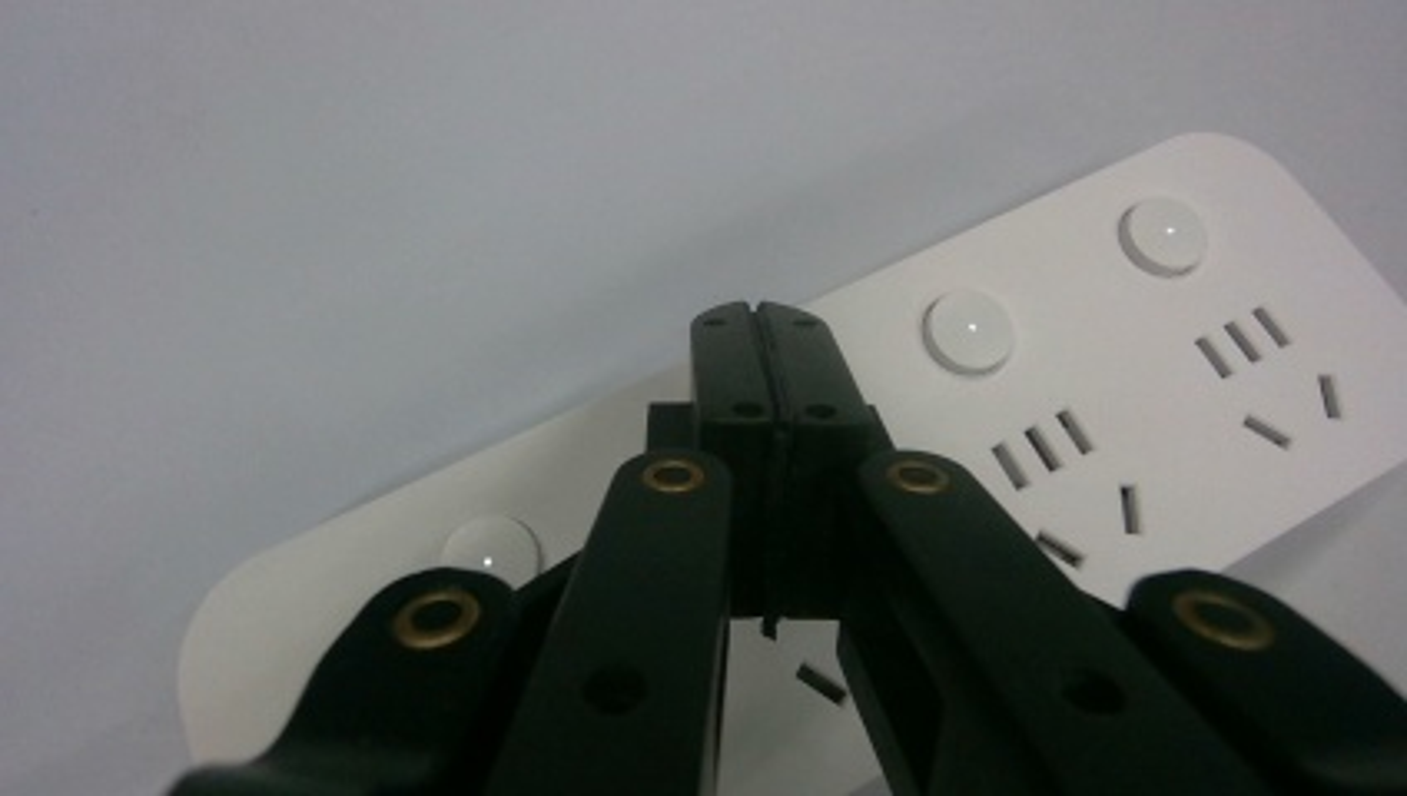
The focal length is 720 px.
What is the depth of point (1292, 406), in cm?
11.6
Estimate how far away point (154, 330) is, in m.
0.147
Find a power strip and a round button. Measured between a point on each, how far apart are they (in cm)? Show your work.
Power strip: pixel (1129, 349), depth ≈ 11.8 cm
Round button: pixel (970, 339), depth ≈ 11.6 cm
Difference in the image plane ≈ 2.8 cm
Depth difference = 11.8 − 11.6 = 0.2 cm
Distance = √(difference in the image plane² + depth difference²) = √(2.8² + 0.2²) = 2.8 cm
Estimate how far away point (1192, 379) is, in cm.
11.7
